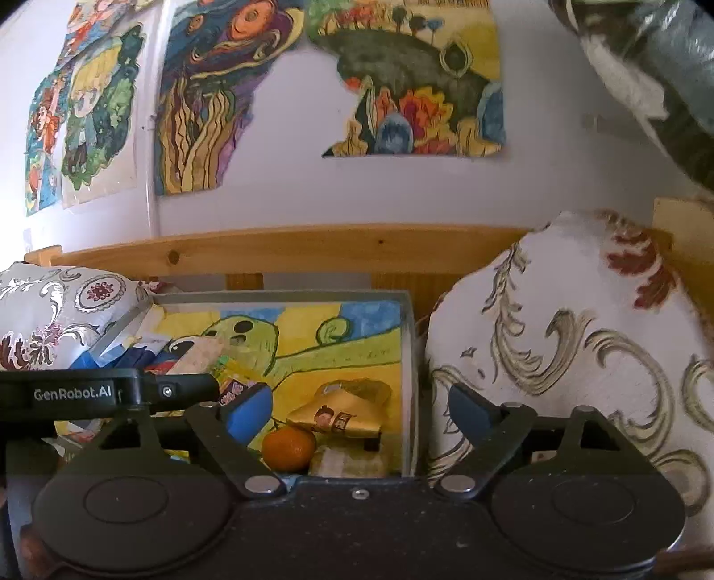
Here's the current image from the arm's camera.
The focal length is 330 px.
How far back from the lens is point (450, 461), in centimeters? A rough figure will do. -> That's 17 cm.
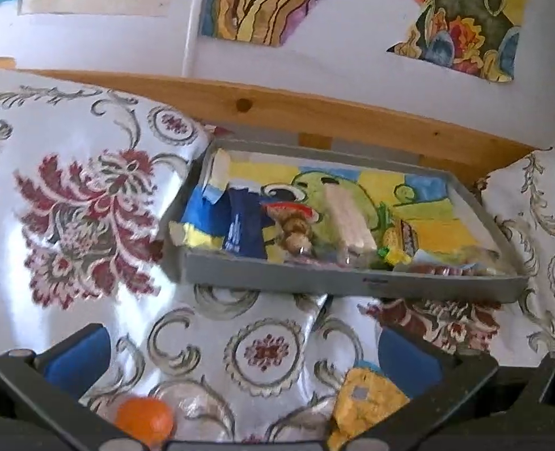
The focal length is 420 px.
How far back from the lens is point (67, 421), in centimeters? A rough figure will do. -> That's 6 cm.
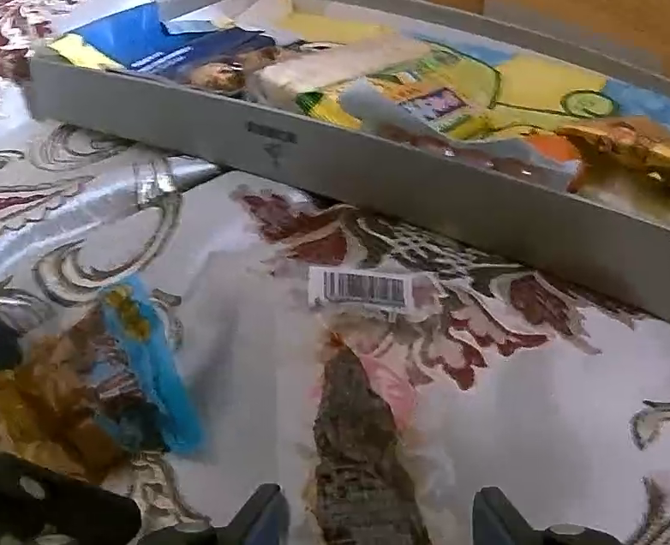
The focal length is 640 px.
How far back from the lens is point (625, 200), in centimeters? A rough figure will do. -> That's 23 cm.
